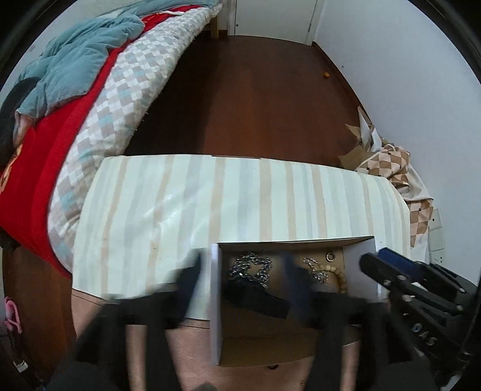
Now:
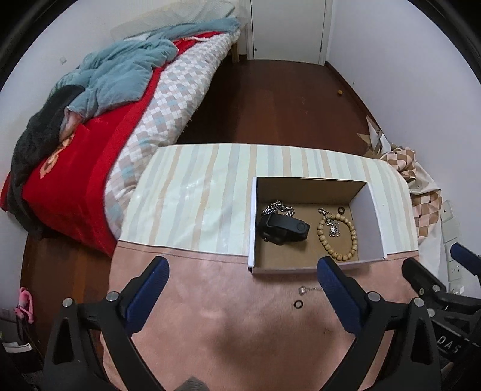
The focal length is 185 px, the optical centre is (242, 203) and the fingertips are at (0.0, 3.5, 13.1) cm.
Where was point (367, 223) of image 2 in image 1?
[364, 283]
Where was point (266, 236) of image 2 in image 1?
[235, 301]
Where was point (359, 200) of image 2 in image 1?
[357, 250]
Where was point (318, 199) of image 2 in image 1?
[304, 247]
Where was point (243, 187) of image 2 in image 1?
[204, 229]
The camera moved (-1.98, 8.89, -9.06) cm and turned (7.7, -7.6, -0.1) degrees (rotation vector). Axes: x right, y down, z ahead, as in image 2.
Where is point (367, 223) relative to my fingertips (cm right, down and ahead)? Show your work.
Same point in image 1: (364, 283)
Lens distortion: too large to triangulate
Depth ≈ 22.7 cm
Right of the camera ≈ 18.7 cm
Down from the camera ≈ 2.8 cm
From the fingertips = (right, down, depth) - fingertips = (18.7, 2.8, 22.7) - (0.0, 3.5, 13.1) = (18.7, -0.7, 9.6) cm
Between the fingers? no
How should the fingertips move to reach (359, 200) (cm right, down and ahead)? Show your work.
Same point in image 1: (357, 250)
Lens distortion: too large to triangulate
Depth ≈ 25.2 cm
Right of the camera ≈ 18.8 cm
Down from the camera ≈ -0.6 cm
From the fingertips = (right, down, depth) - fingertips = (18.8, -0.6, 25.2) - (0.0, 3.5, 13.1) = (18.8, -4.1, 12.1) cm
Between the fingers? no
